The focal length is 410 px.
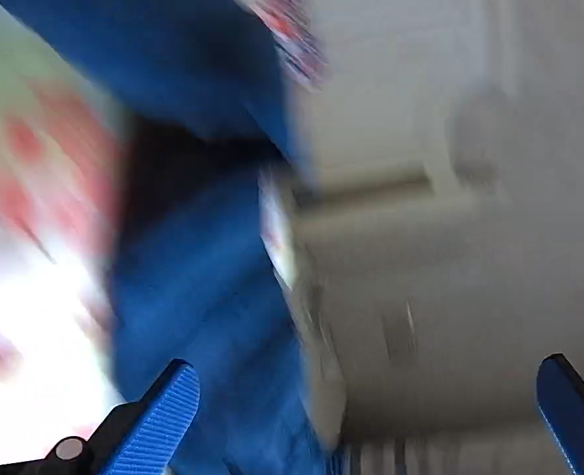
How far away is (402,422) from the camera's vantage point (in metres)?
1.19

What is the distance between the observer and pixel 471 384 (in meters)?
1.12

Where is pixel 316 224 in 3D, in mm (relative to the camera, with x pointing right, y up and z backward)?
(65, 33, -1085)

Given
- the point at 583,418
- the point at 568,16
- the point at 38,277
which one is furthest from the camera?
the point at 568,16

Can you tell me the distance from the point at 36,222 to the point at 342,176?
98.0 cm

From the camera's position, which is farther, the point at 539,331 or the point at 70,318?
the point at 539,331

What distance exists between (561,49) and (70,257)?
126.3 centimetres

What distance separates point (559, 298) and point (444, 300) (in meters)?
0.37

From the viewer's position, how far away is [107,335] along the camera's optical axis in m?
0.15

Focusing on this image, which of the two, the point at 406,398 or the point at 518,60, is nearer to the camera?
the point at 518,60

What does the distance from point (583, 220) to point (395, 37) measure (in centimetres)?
75.6

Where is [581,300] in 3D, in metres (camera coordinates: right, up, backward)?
(0.876, -0.192, -1.009)

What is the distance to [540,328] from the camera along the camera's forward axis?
1.05 m

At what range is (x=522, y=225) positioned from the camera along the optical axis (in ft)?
3.33

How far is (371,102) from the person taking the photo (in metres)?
1.01

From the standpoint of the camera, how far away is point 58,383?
12.6 cm

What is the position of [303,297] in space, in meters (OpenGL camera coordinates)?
(0.028, -0.147, -1.001)

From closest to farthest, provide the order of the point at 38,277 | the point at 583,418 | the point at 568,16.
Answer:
1. the point at 583,418
2. the point at 38,277
3. the point at 568,16

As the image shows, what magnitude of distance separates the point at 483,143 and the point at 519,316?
0.53 m

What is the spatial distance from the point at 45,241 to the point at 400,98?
1.01 meters

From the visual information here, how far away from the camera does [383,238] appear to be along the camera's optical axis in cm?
109.2

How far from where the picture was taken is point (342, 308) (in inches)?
45.19

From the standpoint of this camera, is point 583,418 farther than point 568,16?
No
